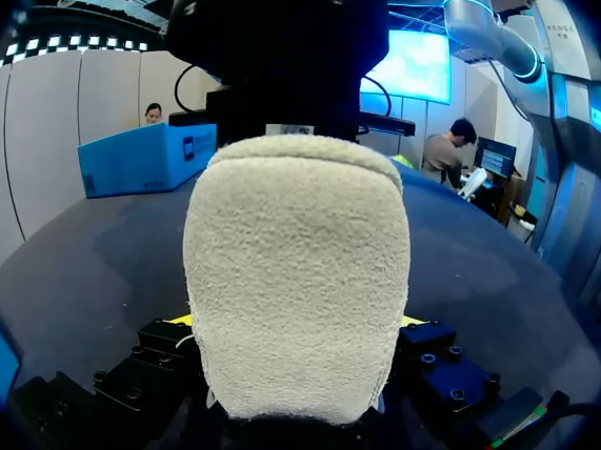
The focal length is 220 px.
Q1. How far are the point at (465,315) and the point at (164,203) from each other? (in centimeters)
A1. 44.2 cm or so.

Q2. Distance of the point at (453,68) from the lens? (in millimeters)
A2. The point at (453,68) sits about 1567 mm away.

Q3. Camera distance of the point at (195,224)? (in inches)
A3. It's roughly 1.9 in from the lens.

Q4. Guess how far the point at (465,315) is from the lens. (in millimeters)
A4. 137 mm or so.

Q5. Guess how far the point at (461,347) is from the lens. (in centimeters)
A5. 11.1 cm.

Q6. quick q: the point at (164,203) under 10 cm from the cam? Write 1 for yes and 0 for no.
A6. 0

